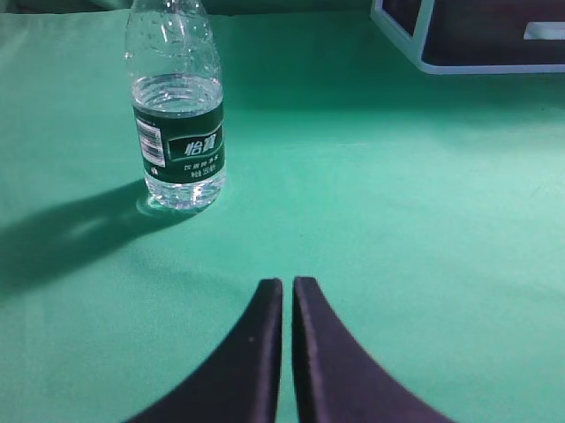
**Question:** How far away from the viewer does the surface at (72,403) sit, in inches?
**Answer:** 8.6 inches

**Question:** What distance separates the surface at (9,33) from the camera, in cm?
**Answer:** 56.9 centimeters

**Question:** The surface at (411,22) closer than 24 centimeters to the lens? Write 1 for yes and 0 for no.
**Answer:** 0

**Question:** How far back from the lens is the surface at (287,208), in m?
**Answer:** 0.338 meters

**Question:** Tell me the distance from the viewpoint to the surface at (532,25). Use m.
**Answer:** 0.527 meters

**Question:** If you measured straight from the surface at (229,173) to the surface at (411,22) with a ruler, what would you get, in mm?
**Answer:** 375 millimeters

